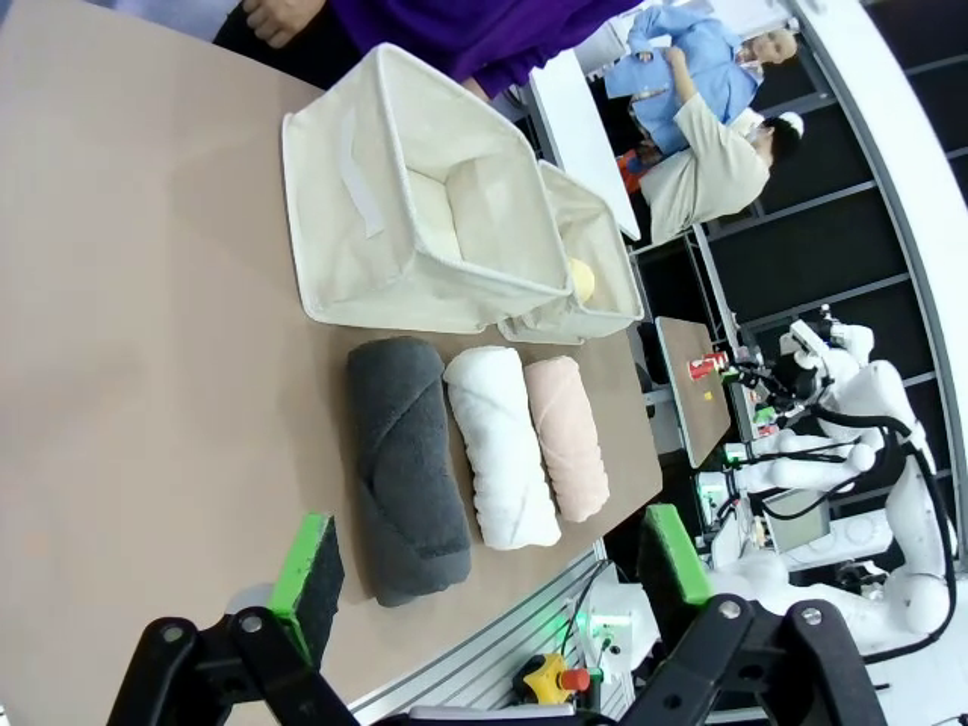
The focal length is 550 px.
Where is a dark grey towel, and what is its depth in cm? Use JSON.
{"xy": [401, 471], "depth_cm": 41.6}
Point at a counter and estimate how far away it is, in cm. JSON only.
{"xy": [138, 380], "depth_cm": 30.8}
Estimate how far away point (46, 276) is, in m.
0.263
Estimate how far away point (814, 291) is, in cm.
335.2
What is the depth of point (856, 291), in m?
3.147
